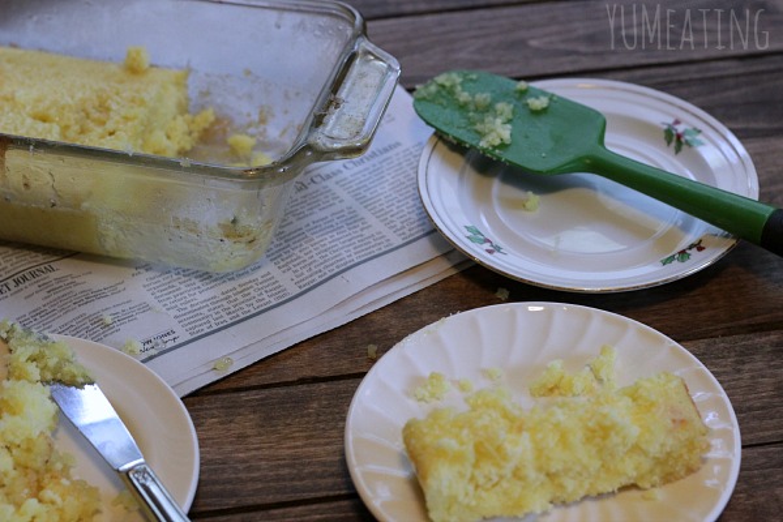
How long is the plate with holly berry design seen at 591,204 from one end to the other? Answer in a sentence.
In the real world, the longest dimension of the plate with holly berry design seen at 591,204 is about 6.2 in.
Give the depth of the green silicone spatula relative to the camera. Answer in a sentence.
The green silicone spatula has a depth from the camera of 27.4 in.
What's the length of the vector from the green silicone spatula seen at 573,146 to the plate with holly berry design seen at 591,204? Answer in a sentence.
The distance separating the green silicone spatula seen at 573,146 and the plate with holly berry design seen at 591,204 is roughly 1.2 in.
